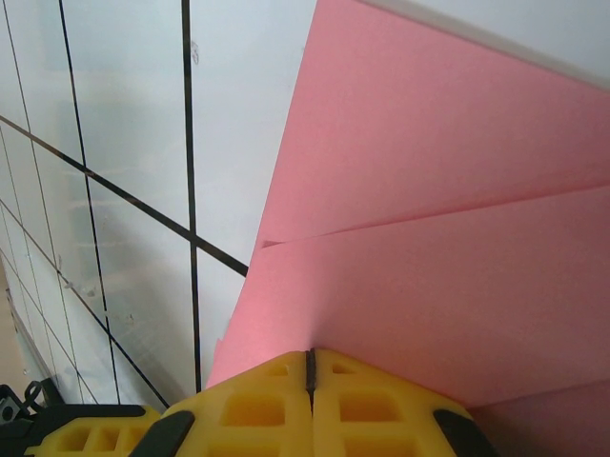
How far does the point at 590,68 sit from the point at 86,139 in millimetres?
189

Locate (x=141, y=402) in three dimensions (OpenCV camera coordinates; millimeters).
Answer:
(-92, 96, 211)

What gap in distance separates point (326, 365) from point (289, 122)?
0.174ft

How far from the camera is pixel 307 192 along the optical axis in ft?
0.272

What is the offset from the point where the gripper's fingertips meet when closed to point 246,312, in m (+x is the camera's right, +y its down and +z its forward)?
(-0.019, -0.011, 0.017)

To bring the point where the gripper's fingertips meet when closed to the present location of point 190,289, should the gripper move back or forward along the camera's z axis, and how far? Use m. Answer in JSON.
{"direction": "forward", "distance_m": 0.042}

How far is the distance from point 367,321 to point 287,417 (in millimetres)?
26

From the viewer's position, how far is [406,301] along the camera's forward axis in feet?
0.234

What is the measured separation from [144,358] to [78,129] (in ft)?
0.383

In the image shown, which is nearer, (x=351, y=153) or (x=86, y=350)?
(x=351, y=153)

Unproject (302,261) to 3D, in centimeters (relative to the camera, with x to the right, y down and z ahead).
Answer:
(0.0, 0.7, 8.9)

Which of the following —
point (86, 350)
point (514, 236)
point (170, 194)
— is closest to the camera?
point (514, 236)

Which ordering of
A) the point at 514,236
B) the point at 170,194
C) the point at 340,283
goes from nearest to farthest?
1. the point at 514,236
2. the point at 340,283
3. the point at 170,194

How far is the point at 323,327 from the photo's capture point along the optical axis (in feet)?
0.291

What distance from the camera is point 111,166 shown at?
159mm

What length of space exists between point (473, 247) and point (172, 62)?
0.316 feet

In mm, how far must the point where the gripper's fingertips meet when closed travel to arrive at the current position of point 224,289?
40

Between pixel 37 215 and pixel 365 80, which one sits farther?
pixel 37 215

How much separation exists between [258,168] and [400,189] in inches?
1.54

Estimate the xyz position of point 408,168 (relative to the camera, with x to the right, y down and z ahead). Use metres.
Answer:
(0.018, -0.011, 0.065)

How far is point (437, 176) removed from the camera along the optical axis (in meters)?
0.062

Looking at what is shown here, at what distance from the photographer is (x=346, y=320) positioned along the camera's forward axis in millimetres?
83

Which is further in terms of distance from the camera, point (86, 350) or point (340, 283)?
point (86, 350)

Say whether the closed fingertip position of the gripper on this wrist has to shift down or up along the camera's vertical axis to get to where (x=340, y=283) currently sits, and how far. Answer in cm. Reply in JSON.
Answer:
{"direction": "up", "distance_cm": 2.3}

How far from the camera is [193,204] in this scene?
0.118 metres

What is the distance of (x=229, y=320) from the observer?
120 millimetres

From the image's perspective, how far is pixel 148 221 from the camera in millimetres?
146
